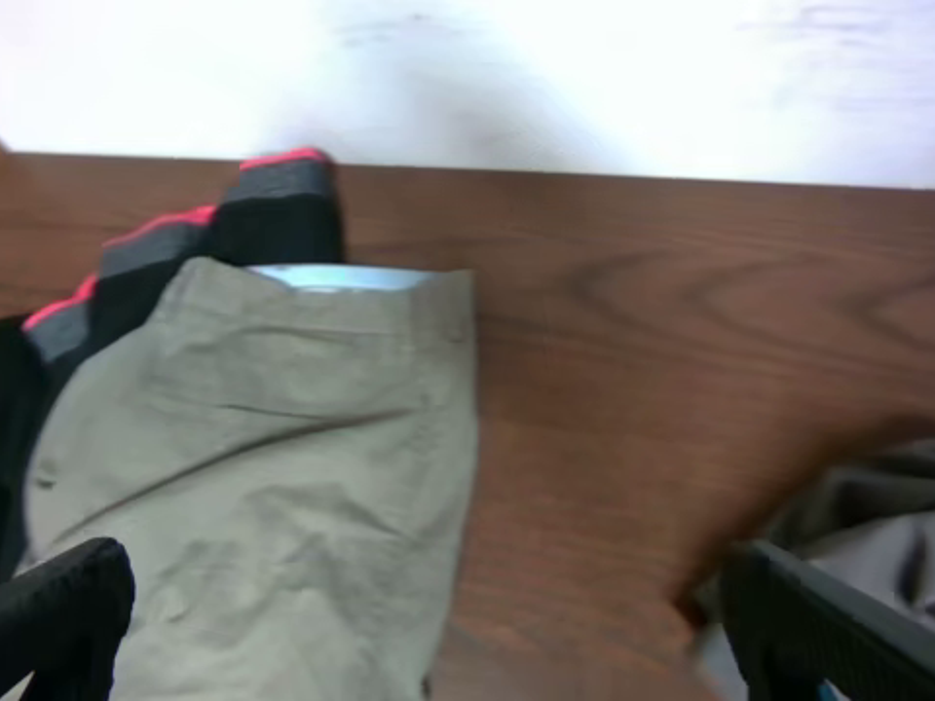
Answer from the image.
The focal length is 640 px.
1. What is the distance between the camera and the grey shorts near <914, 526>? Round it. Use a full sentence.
The grey shorts near <914, 526> have a depth from the camera of 0.36 m.
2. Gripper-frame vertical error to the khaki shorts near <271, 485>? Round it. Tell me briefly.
It's 0.18 m down.
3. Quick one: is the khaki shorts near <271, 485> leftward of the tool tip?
yes
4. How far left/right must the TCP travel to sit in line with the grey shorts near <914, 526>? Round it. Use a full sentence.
Centering the tool tip on the grey shorts near <914, 526> calls for a sideways translation of 0.28 m right.
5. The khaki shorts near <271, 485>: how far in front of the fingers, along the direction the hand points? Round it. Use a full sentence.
Projected onto the approach axis, the distance from the fingertips to the khaki shorts near <271, 485> comes to 0.25 m.
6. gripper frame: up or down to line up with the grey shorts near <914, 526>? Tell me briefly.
It's down in the gripper's frame.
